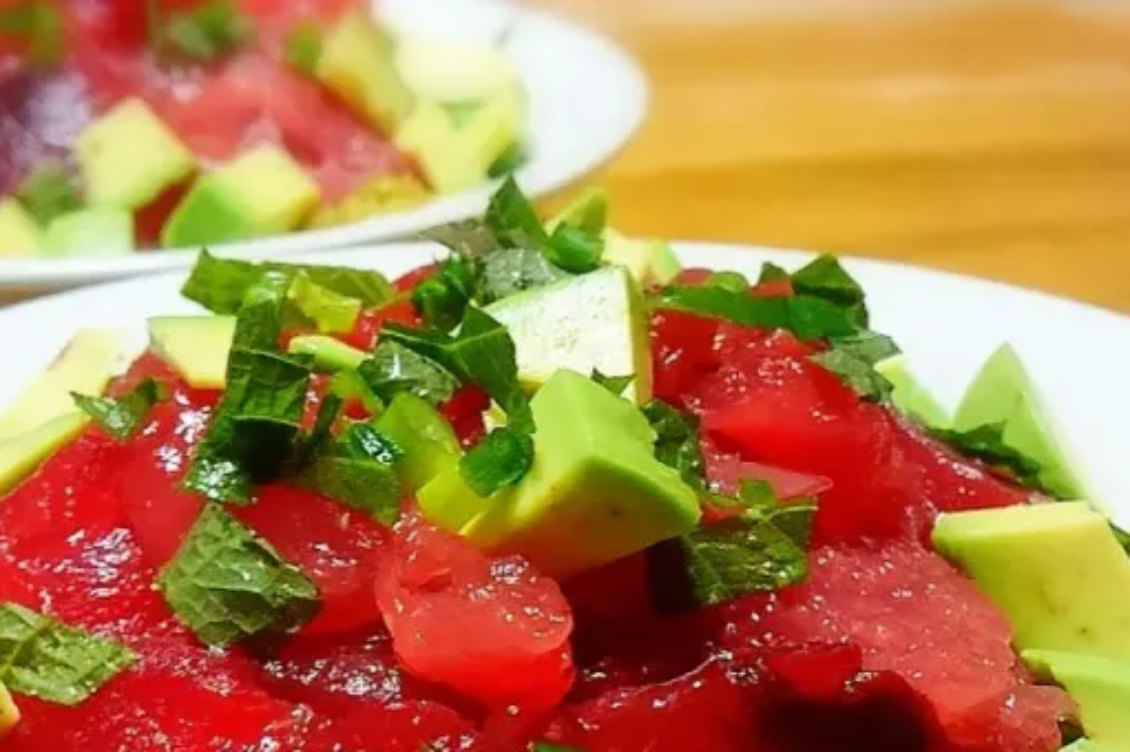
**Question:** At what distance from the camera does the green leaf garnish @ (248, 275) appear? Measure in centimetres.
**Answer:** roughly 33.2 centimetres

